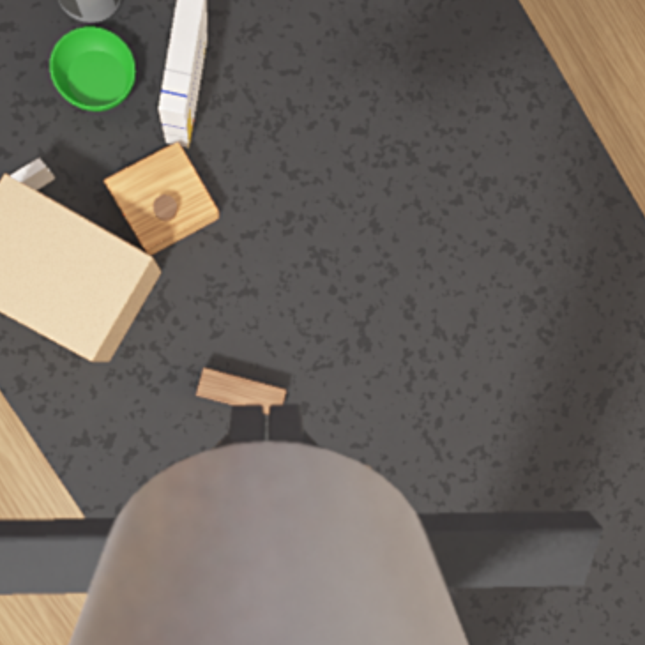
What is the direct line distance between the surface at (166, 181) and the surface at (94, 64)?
11.8 cm
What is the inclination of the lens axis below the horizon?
77 deg
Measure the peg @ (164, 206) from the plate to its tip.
0.9 cm
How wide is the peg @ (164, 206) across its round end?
1.9 cm
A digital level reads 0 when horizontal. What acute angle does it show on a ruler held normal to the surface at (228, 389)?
90 deg
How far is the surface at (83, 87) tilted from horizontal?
1 deg
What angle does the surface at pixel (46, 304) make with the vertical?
90 deg
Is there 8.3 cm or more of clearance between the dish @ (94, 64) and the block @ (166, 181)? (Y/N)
N
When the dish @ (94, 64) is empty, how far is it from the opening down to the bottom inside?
1.5 cm
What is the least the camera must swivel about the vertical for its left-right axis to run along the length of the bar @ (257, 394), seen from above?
15 deg
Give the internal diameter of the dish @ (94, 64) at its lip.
6.2 cm
